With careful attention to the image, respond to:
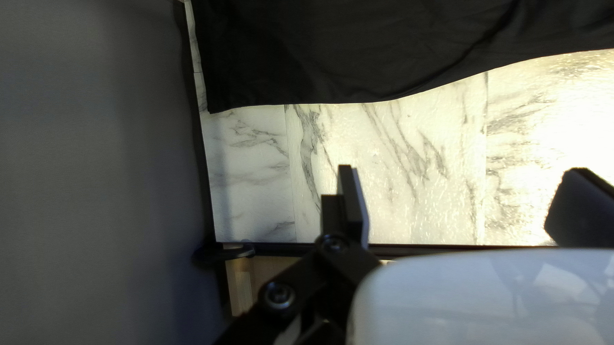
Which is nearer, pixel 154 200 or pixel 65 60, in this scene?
pixel 65 60

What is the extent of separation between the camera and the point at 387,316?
0.07m

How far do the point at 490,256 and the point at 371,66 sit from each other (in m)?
0.49

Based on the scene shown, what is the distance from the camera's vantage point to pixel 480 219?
1.760 feet

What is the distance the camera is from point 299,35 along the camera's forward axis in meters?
0.54

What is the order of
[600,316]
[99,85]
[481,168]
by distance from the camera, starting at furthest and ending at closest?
[481,168] > [99,85] > [600,316]

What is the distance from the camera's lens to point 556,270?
73mm

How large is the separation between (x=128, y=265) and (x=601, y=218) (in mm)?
521

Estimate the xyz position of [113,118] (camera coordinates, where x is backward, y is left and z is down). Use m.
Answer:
(-0.461, 0.261, -0.083)

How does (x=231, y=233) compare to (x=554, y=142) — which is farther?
(x=231, y=233)

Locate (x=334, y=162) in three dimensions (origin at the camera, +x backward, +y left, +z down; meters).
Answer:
(-0.570, -0.043, -0.031)

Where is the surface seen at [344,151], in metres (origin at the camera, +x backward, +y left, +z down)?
(-0.562, -0.058, -0.047)

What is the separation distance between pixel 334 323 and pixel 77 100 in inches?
17.35

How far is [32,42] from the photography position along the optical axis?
36.4 cm

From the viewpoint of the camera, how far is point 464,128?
514 millimetres

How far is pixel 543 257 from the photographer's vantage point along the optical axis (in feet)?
0.25

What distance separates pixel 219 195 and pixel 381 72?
1.144 feet

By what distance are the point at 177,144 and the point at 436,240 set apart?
1.502ft

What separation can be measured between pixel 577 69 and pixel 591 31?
0.05 metres

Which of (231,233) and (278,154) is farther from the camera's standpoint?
(231,233)

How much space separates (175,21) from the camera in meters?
0.58

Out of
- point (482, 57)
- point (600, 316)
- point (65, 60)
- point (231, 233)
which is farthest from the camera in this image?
point (231, 233)

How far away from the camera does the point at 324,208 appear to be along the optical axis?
12.6 centimetres
